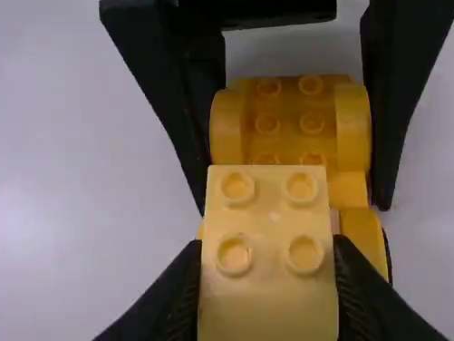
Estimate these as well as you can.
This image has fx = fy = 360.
Euclidean distance to the yellow block located at (266, 286) from fingertips: 1.3 centimetres.
